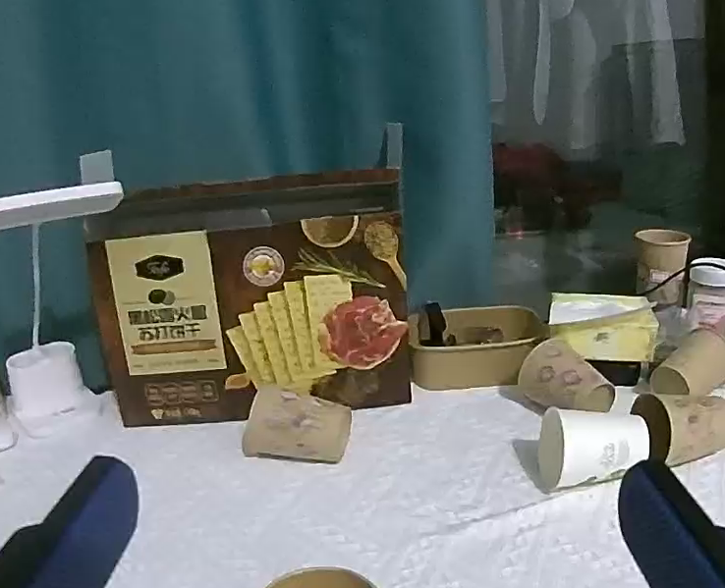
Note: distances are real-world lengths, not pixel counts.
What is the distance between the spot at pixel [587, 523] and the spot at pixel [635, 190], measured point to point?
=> I get 119.4 centimeters.
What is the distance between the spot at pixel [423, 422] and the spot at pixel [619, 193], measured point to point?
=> I get 106.0 centimeters.
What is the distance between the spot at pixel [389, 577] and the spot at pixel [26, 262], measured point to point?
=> I get 57.8 centimeters.
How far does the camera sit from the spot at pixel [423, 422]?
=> 62.6 centimeters from the camera.
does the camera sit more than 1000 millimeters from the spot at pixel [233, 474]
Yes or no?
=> No.
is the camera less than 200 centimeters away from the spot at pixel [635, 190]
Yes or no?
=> Yes.
